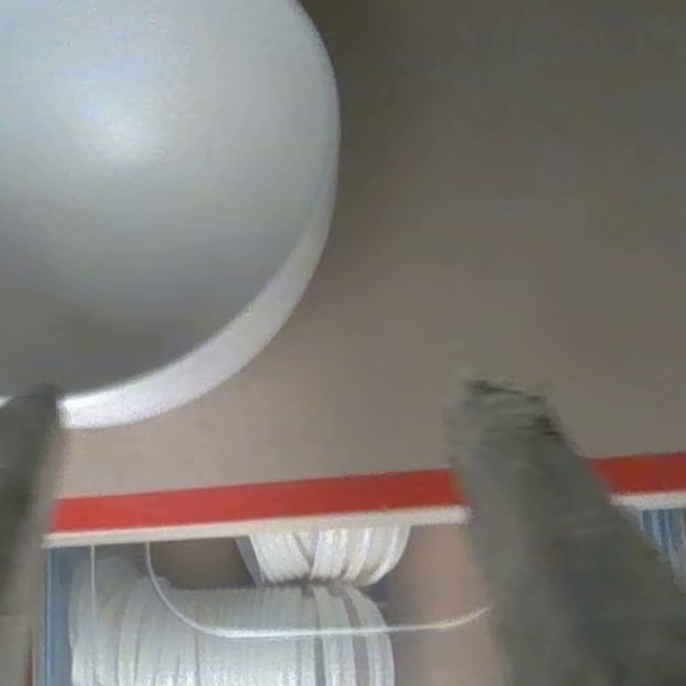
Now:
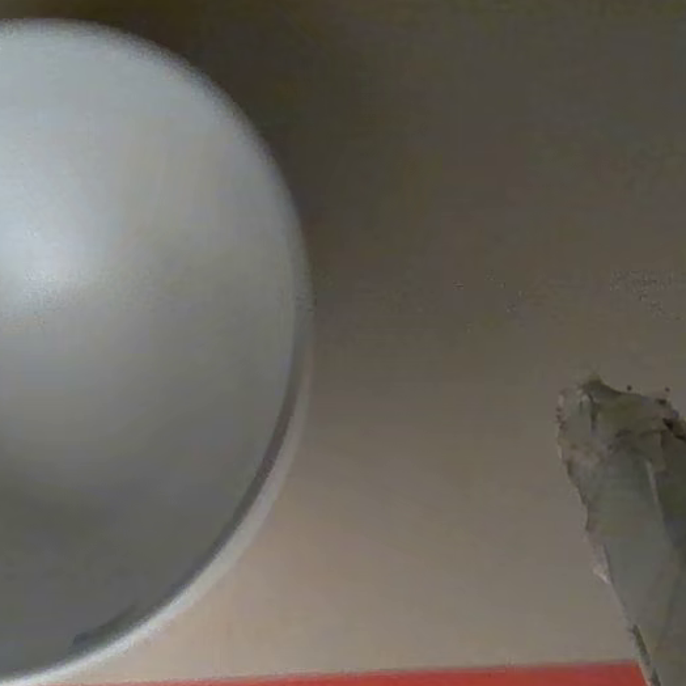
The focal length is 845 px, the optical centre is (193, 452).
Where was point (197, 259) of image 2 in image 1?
[246, 137]
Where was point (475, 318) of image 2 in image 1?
[469, 200]
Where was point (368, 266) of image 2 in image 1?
[383, 160]
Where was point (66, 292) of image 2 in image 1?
[133, 171]
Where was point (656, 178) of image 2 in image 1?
[617, 97]
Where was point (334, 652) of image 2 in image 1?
[345, 457]
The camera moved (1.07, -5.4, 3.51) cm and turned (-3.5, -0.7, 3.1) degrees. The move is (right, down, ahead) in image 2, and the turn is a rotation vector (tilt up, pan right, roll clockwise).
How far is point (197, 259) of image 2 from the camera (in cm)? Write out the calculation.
In image 1: (246, 137)
Lens distortion: small
With the camera's turn undone = (246, 137) rotated by (3.5, 0.7, -3.1) degrees = (239, 74)
Disparity in y = 74 - 259 = -185 px
Pixels from centre = 74 - 452 = -378 px
Depth = (focal length * move down - pixels from centre * move ahead) / disparity = (845 * (-5.4) - (-378) * 3.51) / (-185) = (-4563 - (-1326.78)) / (-185) = -3236.22 / (-185) = 17.5 cm
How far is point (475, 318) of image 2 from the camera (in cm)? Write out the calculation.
In image 1: (469, 200)
Lens distortion: small
With the camera's turn undone = (469, 200) rotated by (3.5, 0.7, -3.1) degrees = (471, 126)
Disparity in y = 126 - 318 = -192 px
Pixels from centre = 126 - 452 = -326 px
Depth = (focal length * move down - pixels from centre * move ahead) / disparity = (845 * (-5.4) - (-326) * 3.51) / (-192) = (-4563 - (-1144.26)) / (-192) = -3418.74 / (-192) = 17.8 cm
